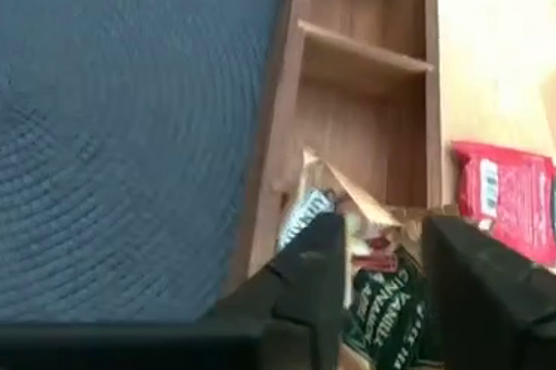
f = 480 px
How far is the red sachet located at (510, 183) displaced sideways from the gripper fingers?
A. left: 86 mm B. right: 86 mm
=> B.
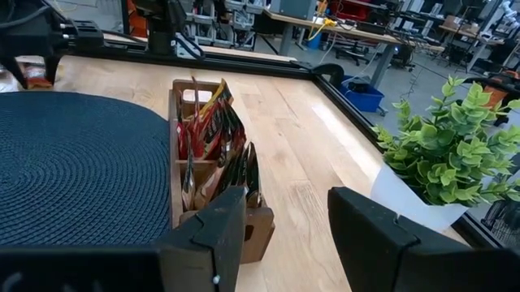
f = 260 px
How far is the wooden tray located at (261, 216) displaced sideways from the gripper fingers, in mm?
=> left: 11 mm
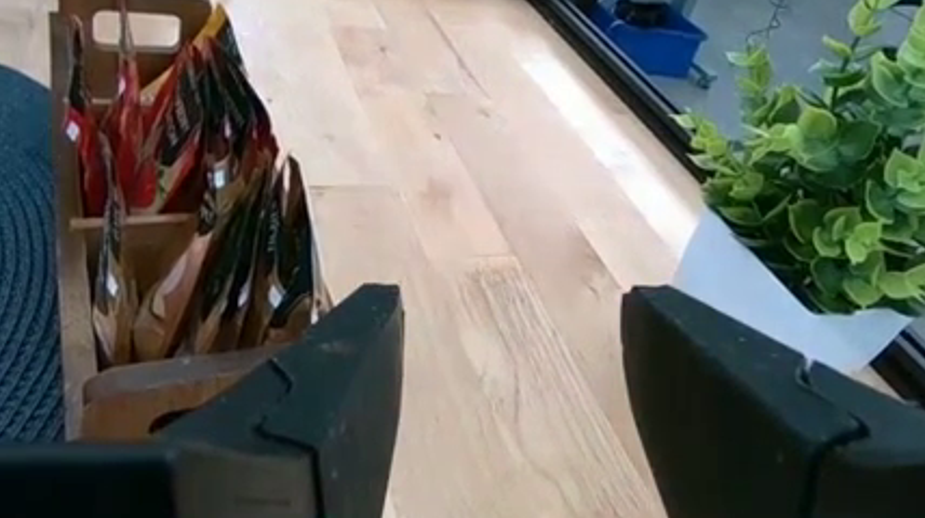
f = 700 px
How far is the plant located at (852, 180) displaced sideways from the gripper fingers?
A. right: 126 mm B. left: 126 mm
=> A.
